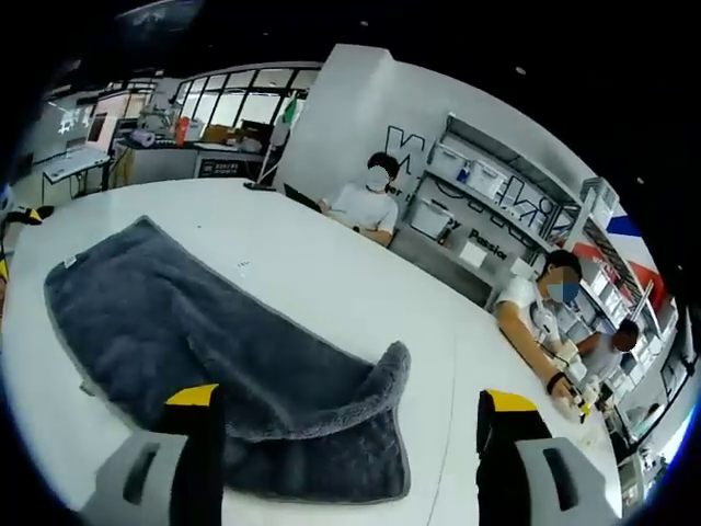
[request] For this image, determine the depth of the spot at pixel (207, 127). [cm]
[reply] 201.4 centimetres
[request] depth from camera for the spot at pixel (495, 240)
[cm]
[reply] 242.6 centimetres
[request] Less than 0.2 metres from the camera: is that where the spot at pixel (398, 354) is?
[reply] No
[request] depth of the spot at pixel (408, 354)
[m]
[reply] 0.309 metres
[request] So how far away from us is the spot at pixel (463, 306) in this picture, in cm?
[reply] 77.6 centimetres
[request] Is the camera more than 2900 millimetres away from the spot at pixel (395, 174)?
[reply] No
